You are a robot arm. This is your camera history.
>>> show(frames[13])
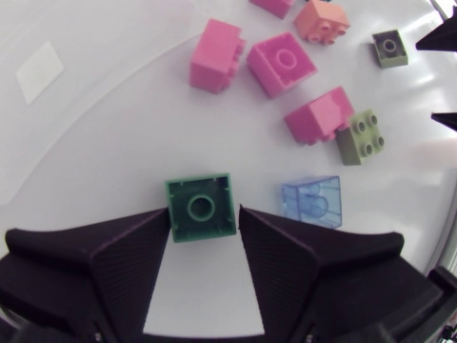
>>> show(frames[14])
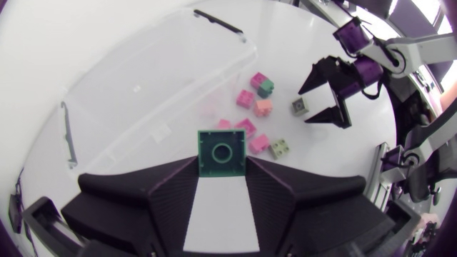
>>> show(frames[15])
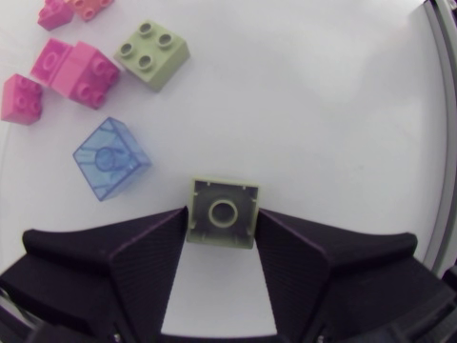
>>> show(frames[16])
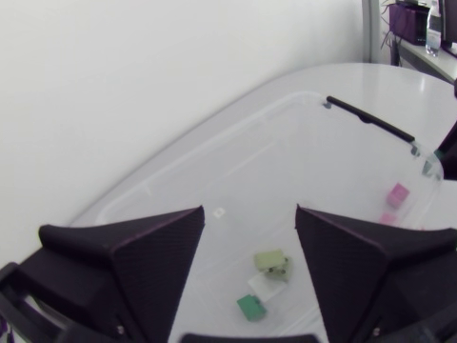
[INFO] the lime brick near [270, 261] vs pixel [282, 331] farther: the lime brick near [270, 261]
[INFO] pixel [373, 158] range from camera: 341 millimeters
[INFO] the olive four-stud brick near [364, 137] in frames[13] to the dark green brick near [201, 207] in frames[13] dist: 116 millimeters
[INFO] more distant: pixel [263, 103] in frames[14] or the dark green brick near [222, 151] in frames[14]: pixel [263, 103] in frames[14]
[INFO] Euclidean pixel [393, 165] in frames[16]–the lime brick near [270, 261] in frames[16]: 285 millimeters
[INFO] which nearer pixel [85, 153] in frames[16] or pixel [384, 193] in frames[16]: pixel [384, 193] in frames[16]
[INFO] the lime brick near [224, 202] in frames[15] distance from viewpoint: 95 millimeters
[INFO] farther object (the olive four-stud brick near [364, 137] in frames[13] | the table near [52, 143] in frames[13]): the olive four-stud brick
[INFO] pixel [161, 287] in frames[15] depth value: 71 millimeters
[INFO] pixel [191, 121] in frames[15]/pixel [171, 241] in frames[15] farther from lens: pixel [191, 121] in frames[15]
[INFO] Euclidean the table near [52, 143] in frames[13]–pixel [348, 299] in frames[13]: 165 millimeters
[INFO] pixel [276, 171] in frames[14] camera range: 65 millimeters
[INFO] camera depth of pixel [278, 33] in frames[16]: 586 millimeters
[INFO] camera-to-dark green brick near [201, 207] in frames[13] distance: 104 millimeters
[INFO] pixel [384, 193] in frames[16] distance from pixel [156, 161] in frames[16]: 496 millimeters
